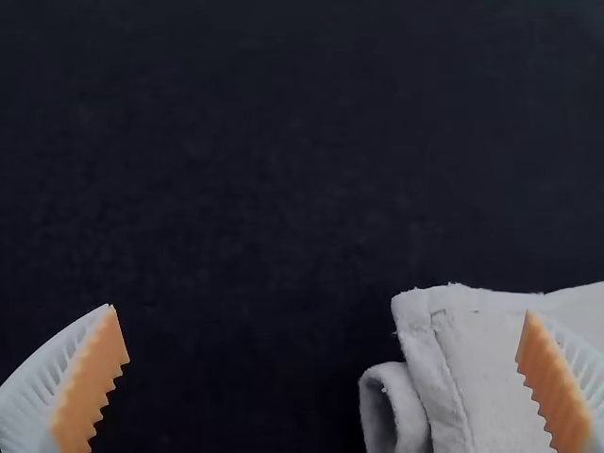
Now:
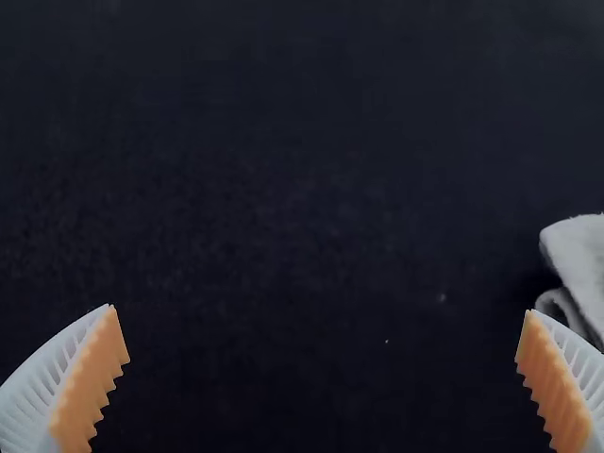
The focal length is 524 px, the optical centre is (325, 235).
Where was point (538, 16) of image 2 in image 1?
[566, 30]
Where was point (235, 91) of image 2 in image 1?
[267, 87]
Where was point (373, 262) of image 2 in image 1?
[395, 275]
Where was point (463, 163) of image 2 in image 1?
[487, 179]
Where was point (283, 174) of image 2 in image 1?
[312, 178]
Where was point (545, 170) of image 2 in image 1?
[564, 191]
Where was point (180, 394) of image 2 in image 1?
[199, 398]
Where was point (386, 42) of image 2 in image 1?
[418, 48]
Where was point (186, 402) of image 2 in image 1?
[204, 406]
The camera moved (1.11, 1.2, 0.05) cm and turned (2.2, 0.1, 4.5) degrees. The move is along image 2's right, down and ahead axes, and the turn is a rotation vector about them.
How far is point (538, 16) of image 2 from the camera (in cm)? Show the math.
In image 1: (566, 30)
Lens distortion: too large to triangulate
Estimated depth: about 43.8 cm
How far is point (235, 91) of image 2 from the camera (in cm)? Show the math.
In image 1: (267, 87)
Lens distortion: too large to triangulate
Estimated depth: about 26.4 cm
